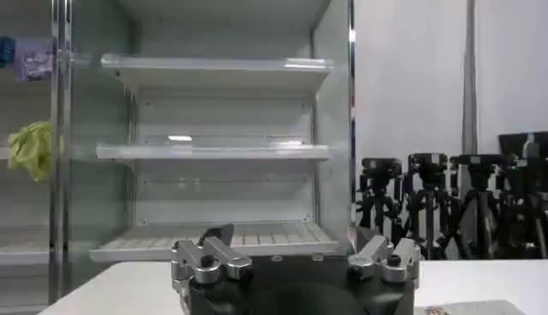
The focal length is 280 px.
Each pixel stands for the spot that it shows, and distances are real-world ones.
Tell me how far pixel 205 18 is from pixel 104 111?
0.688 m

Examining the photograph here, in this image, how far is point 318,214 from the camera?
4.626ft

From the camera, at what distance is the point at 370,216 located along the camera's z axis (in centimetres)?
130.3

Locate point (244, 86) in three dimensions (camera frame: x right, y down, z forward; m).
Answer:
(-0.150, -0.368, 1.398)

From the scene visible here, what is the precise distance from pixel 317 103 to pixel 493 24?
56.74 inches

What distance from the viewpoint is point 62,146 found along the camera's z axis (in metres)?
0.901

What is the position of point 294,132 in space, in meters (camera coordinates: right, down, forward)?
(0.107, -0.154, 1.503)

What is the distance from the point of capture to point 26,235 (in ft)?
3.732

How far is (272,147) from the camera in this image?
3.595ft

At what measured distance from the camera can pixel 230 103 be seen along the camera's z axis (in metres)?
1.463

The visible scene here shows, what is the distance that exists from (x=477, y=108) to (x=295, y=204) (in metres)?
1.404

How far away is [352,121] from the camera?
0.999m

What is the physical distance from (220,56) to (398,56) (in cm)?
112.1

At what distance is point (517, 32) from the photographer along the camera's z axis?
1.882 meters

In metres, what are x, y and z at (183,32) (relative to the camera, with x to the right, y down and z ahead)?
(-0.479, -0.679, 1.477)

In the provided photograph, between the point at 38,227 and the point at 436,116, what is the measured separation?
7.386ft

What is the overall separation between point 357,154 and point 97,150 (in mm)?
1349

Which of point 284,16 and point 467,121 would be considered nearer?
point 284,16

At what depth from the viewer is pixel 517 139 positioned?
1731 mm

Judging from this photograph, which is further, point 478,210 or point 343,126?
point 478,210

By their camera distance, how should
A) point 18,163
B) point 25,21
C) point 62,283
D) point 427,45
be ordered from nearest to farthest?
1. point 62,283
2. point 18,163
3. point 25,21
4. point 427,45

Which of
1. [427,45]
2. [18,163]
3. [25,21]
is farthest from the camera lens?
[427,45]
